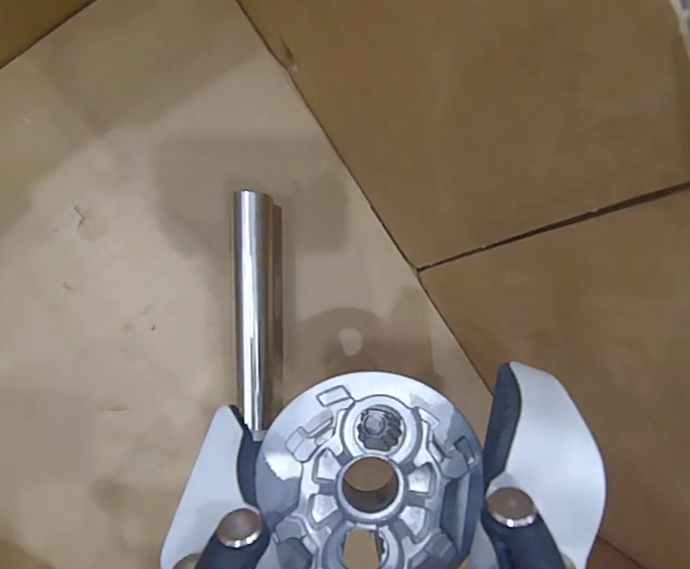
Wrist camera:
From the polished steel rod @ (x=252, y=304) to point (x=541, y=533) it is 12.8 centimetres.
Seen from the camera, the polished steel rod @ (x=252, y=304) lies further off than point (x=304, y=419) by about 6.9 centimetres.
Of point (x=250, y=109) and point (x=541, y=533), the one farther from the camera is point (x=250, y=109).
From the lens, point (x=68, y=361) is about 18.7 centimetres away.
In the depth comparison of point (x=663, y=179) and point (x=109, y=130), the closer one is point (x=663, y=179).
The distance between the camera and point (x=499, y=489) comes out to 8.0 centimetres.
The distance of point (x=499, y=489) from point (x=68, y=361) is about 17.0 centimetres.
